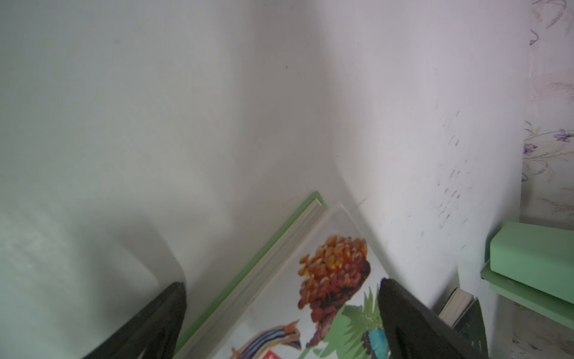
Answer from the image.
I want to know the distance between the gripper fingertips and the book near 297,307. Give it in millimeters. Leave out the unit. 9
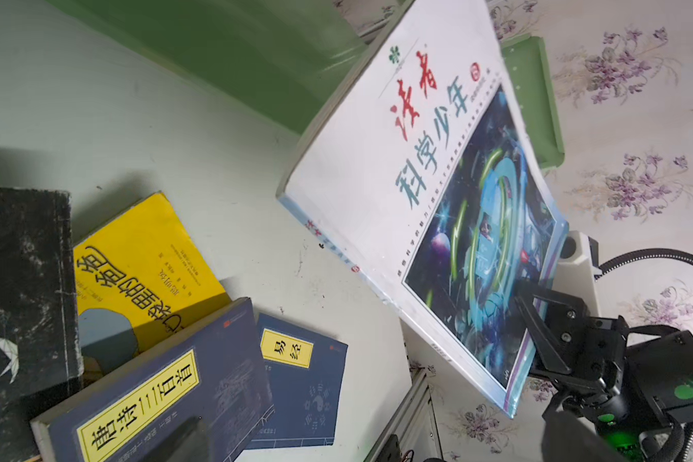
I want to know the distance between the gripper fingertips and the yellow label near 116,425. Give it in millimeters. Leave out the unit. 234
